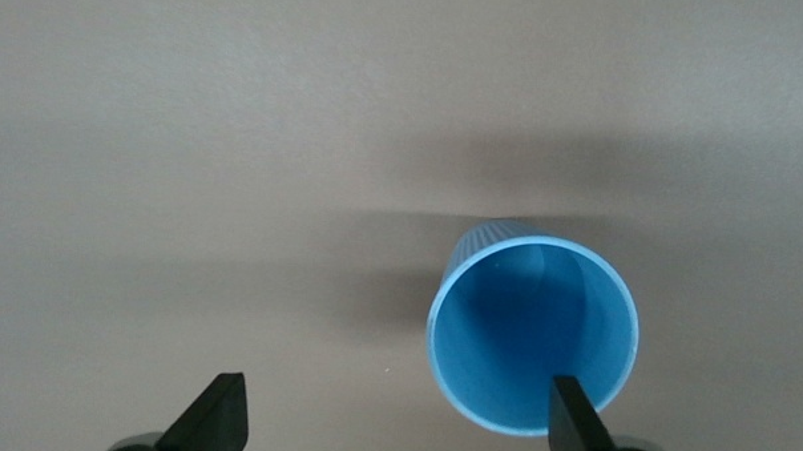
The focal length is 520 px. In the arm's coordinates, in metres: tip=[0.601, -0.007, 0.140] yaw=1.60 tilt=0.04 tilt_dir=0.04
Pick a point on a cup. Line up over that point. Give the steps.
Cup: pixel (532, 330)
Where the gripper would land: (411, 287)
Offset right in the picture: about 0.065 m
Offset up in the picture: about -0.016 m
Picture right, in the arm's axes = (cos(yaw), sin(yaw)) = (cos(1.60), sin(1.60)) = (-0.029, 1.000)
Picture up, in the arm's axes = (-sin(yaw), cos(yaw)) = (-1.000, -0.029)
Move = offset right * picture right + offset up * picture up = 0.065 * (-0.029, 1.000) + (-0.016) * (-1.000, -0.029) = (0.014, 0.065) m
New position = tip + move = (0.601, -0.007) + (0.014, 0.065) = (0.615, 0.058) m
Distance to move = sqrt(0.014^2 + 0.065^2) = 0.066 m
Lined up to begin with (within 0.02 m)? 0.066 >= 0.02, so no
